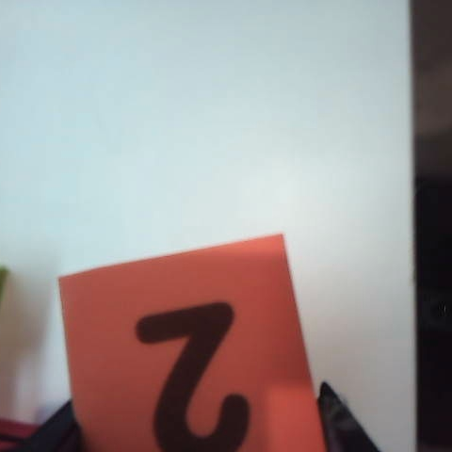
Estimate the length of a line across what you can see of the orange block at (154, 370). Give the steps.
Physical size ≈ 5.0 cm
Edges: (71, 386), (302, 342)
Size in pixels = √((302 − 71)² + (386 − 342)²) = 235 px
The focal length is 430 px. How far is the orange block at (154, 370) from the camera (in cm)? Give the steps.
Distance = focal length × physical size ÷ size in pixels = 430 × 5.0 ÷ 235 = 9.1 cm
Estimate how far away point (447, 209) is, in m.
0.813
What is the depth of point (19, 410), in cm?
19.1
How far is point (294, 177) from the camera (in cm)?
20.6
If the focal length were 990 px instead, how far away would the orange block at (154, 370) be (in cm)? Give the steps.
Distance = focal length × physical size ÷ size in pixels = 990 × 5.0 ÷ 235 = 21.1 cm
